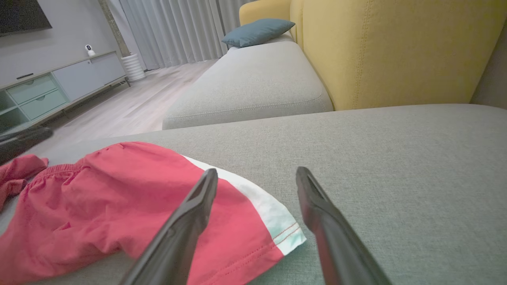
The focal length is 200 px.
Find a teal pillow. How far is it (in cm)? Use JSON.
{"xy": [261, 31], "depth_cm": 145.3}
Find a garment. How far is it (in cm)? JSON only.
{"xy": [97, 204], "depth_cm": 23.5}
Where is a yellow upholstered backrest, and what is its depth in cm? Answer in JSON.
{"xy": [398, 52], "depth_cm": 39.8}
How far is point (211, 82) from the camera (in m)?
0.751
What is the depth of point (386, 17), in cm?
37.1
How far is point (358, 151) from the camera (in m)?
0.263
